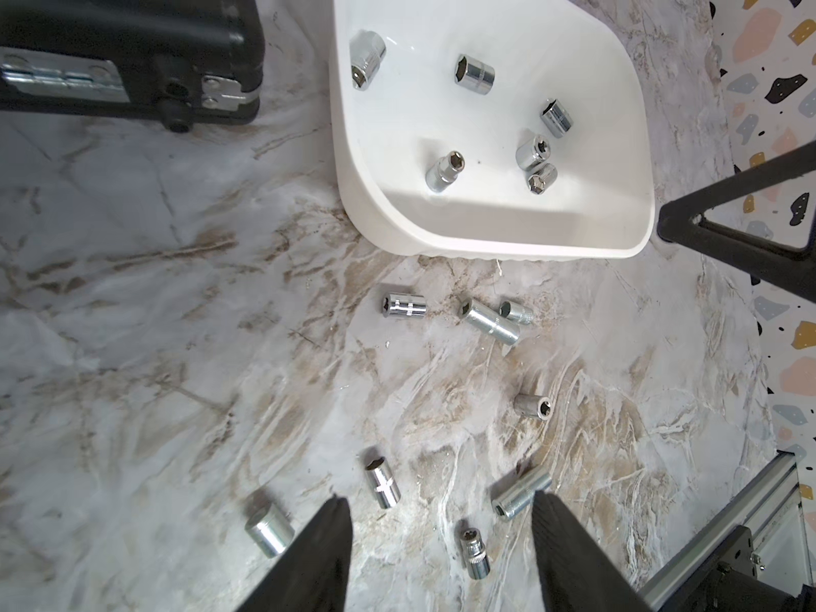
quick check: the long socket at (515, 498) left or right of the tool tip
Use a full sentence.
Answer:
Aligning the TCP with the long socket at (515, 498) requires a shift to the right.
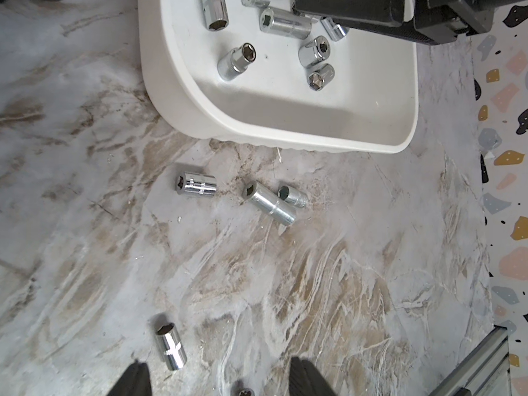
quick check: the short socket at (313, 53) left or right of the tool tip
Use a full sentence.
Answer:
Aligning the TCP with the short socket at (313, 53) requires a shift to the right.
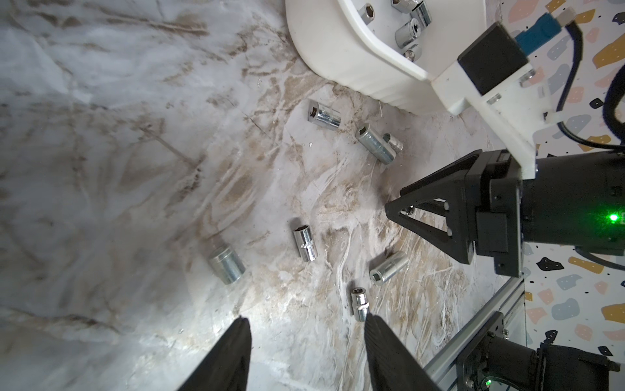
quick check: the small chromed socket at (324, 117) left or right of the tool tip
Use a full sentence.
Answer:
Aligning the TCP with the small chromed socket at (324, 117) requires a shift to the right.
